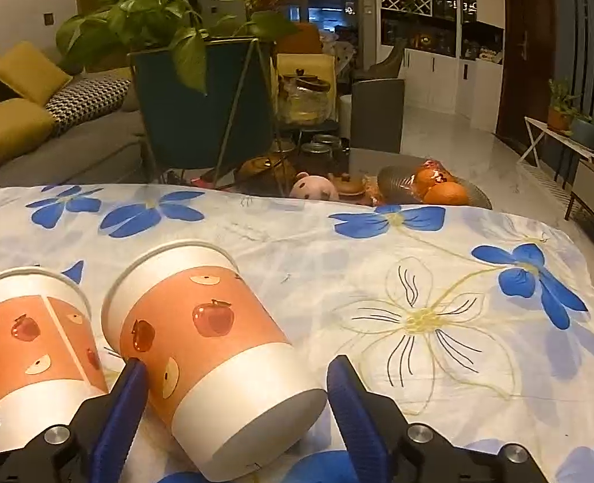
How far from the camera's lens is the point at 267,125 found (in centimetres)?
36.5

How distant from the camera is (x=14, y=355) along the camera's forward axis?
0.276ft

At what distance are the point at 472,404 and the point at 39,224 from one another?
334 mm

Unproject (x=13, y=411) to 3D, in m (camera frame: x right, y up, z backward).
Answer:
(-0.084, -0.050, -0.071)

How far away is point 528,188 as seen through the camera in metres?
1.968

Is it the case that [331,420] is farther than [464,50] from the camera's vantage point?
No

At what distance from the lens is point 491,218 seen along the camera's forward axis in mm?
277

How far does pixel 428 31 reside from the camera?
3.569 m

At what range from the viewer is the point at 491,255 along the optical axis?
0.222 meters

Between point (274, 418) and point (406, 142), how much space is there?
8.846ft

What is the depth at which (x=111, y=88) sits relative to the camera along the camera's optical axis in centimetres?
152.6

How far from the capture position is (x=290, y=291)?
0.204m

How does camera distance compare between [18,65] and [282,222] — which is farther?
[18,65]

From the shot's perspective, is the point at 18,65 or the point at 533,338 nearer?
the point at 533,338

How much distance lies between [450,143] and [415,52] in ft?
6.105

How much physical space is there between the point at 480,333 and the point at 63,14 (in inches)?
102.65

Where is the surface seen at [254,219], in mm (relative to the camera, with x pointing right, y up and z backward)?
(-33, 17, -278)

